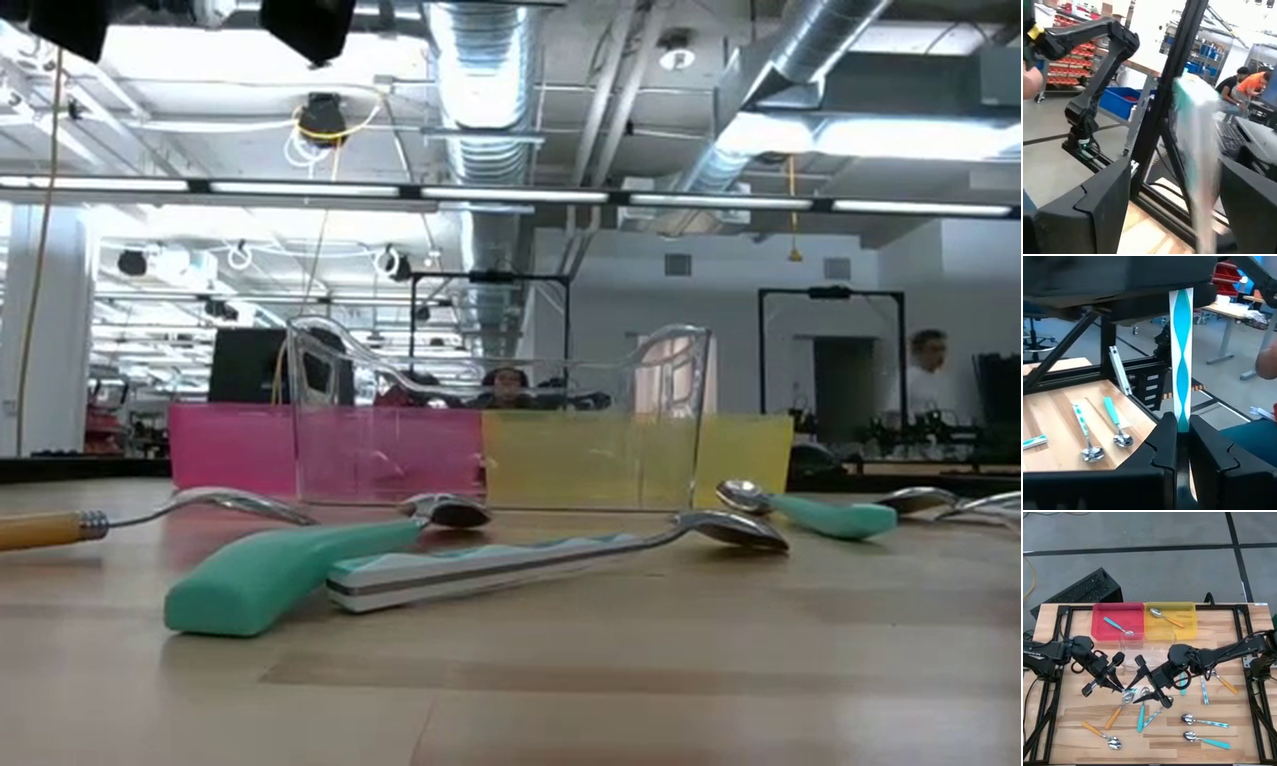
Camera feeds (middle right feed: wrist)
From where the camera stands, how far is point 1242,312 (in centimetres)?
302.0

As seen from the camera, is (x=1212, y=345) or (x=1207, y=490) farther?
(x=1212, y=345)

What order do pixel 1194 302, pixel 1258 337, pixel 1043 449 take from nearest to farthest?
pixel 1194 302
pixel 1043 449
pixel 1258 337

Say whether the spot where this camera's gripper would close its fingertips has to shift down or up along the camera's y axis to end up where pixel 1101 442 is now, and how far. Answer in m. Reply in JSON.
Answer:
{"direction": "down", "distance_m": 0.100}

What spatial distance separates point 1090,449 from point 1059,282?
0.387m

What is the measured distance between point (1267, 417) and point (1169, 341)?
0.423m

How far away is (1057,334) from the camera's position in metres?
2.897

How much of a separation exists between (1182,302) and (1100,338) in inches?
23.32

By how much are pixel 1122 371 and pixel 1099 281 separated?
0.576 meters

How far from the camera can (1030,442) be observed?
1.439 feet

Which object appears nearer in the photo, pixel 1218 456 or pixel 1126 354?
pixel 1218 456

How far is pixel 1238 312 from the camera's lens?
3050mm

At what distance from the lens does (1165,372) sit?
0.845 m

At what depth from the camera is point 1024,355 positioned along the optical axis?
2.289 m

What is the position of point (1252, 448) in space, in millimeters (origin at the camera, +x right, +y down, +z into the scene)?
(308, 198, 666)

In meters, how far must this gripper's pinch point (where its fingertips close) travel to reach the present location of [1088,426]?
0.429

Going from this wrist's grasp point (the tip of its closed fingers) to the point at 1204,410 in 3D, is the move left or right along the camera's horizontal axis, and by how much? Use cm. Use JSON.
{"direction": "right", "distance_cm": 49.2}

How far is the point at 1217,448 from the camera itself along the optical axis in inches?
2.74

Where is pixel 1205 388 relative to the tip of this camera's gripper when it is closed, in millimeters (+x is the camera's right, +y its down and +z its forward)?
(597, 46, 2392)

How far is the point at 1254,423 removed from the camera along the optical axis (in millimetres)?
749

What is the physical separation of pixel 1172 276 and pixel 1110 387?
0.589m

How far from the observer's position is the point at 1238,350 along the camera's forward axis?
3.844m

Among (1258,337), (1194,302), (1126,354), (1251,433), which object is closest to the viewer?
(1194,302)

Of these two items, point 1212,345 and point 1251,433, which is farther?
point 1212,345

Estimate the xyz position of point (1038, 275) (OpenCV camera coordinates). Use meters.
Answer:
(-0.042, -0.040, 0.087)

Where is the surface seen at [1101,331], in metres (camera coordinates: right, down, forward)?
(-0.135, -0.145, 0.650)

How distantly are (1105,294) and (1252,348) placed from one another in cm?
443.1
